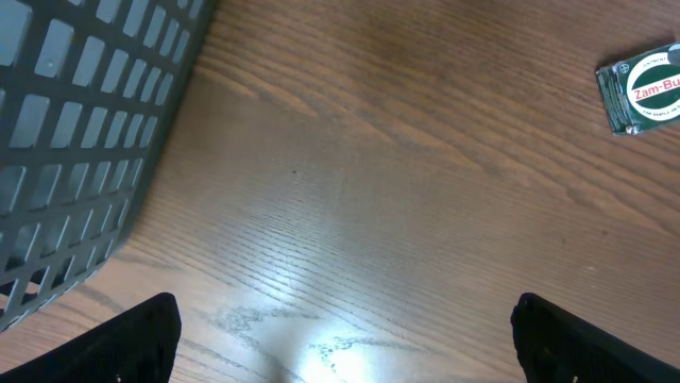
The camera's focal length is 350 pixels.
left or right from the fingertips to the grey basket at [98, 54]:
Left.
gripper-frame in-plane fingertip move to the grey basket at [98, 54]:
Left by 13.0 cm, up by 5.8 cm.
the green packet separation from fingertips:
33.6 cm.
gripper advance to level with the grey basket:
12.4 cm.
